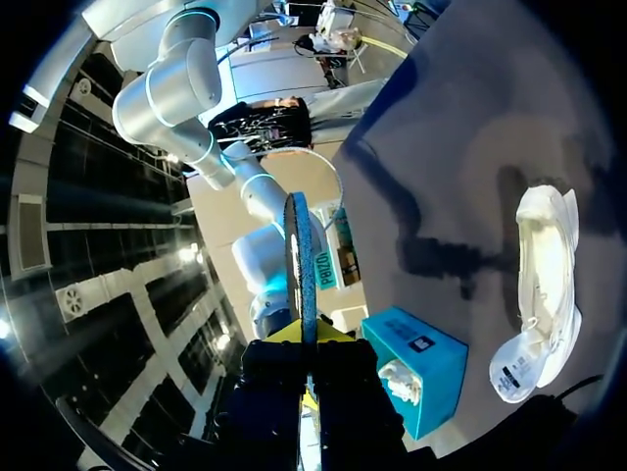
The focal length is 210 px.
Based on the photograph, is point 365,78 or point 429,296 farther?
point 365,78

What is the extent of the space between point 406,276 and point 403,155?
1.138 ft

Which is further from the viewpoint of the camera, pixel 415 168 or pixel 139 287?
pixel 139 287

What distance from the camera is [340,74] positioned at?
6.064 ft

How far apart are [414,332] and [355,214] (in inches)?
20.90

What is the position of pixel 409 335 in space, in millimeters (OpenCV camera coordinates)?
(263, 255, 474)

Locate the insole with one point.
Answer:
[299, 255]

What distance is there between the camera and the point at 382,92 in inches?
16.12

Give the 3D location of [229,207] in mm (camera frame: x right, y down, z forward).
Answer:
(-815, -327, 1936)

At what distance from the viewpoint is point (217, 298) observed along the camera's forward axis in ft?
24.220

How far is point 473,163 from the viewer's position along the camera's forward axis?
0.825ft

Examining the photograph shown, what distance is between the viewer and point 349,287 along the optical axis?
1.764 metres

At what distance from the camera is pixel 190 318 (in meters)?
5.743

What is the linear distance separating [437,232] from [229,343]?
29.735ft

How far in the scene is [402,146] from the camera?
16.92 inches

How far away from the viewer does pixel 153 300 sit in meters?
4.358

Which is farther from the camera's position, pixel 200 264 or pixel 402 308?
pixel 200 264

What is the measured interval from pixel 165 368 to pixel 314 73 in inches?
286.64
